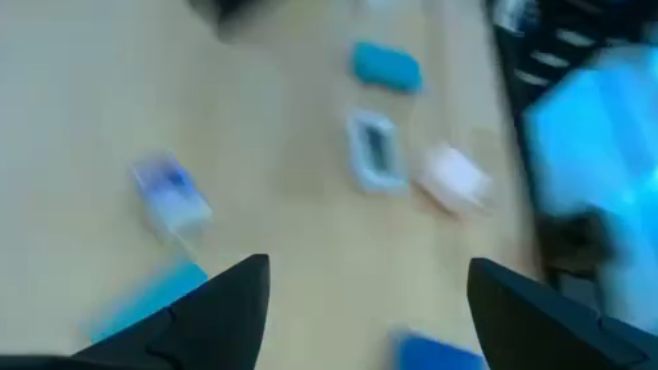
- depth from camera for point (556, 255)
[centimetres] No need to be exact.
- 34 cm.
- Depth estimate for point (109, 160), please. [centimetres] No need to be exact.
- 27 cm.
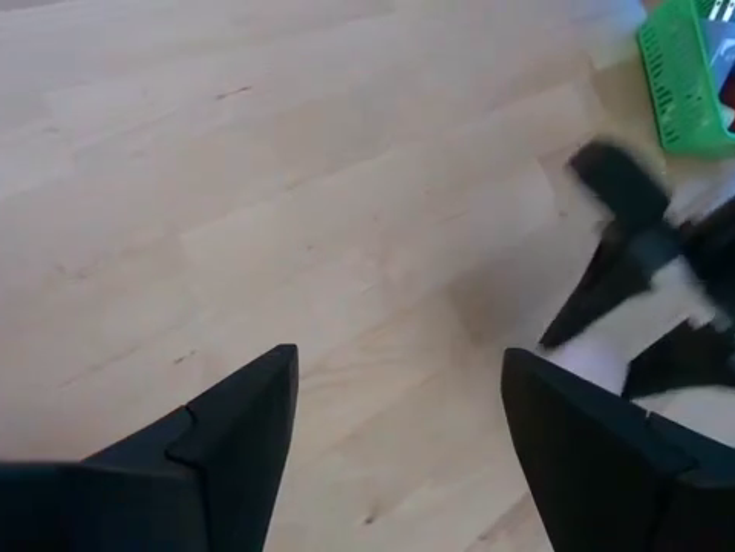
- depth from camera for point (279, 37)
[centimetres] No need to be exact.
- 31 cm.
- Depth estimate for point (692, 227), please. [centimetres] No need to be exact.
- 26 cm.
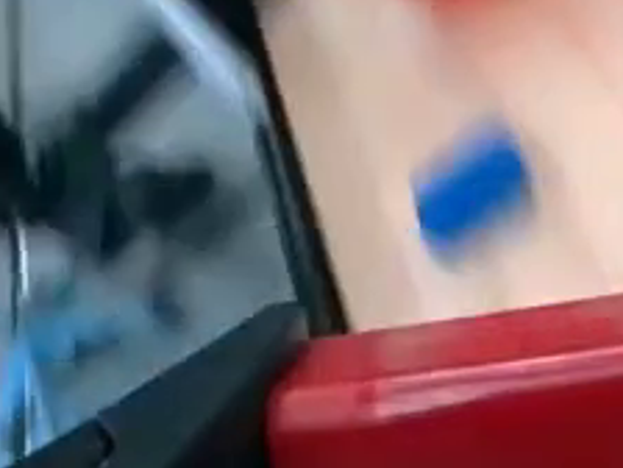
- depth from camera for point (552, 371)
[centimetres] No need to be exact.
- 8 cm.
- Depth estimate for point (521, 335), please. [centimetres] No need to be exact.
- 9 cm.
